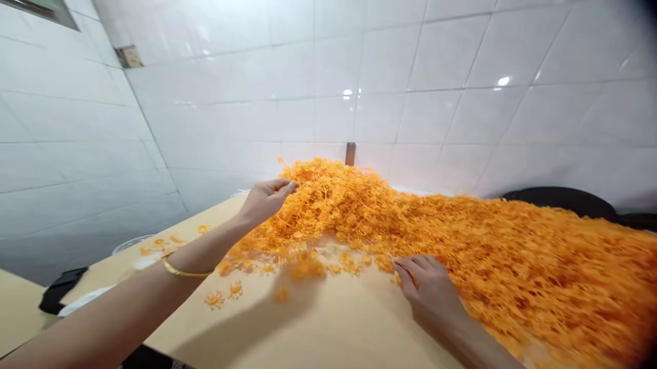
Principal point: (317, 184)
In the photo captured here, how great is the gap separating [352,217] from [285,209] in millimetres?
182

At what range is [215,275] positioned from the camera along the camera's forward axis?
1.046ft

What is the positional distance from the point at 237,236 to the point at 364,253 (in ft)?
0.972

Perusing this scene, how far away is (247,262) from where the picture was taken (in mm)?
346

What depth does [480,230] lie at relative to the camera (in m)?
0.346

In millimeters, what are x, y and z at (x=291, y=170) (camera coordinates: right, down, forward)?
(-82, -61, 513)

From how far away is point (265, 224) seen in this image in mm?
369

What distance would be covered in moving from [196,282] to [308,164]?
1.301 ft

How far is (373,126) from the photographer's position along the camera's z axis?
573mm

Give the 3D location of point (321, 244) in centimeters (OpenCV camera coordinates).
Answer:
(0.9, 19.9, 40.7)

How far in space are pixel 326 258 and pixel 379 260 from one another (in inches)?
4.60

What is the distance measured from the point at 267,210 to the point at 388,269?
30.6 cm

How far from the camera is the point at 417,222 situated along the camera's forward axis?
0.449 meters

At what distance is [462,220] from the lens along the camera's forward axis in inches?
16.44

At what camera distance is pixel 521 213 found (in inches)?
15.17

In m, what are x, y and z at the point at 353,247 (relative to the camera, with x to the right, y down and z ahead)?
(0.087, 0.200, 0.392)

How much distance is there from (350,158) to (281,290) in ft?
1.802

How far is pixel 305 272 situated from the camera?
304 mm
